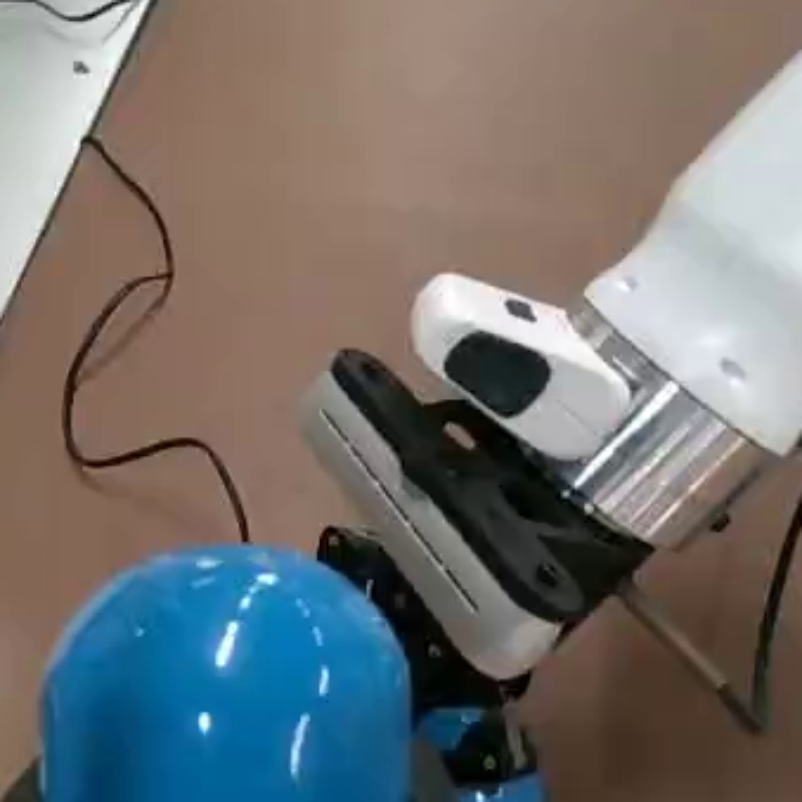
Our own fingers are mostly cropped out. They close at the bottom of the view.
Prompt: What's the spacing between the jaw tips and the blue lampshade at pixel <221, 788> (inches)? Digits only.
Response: 2.1

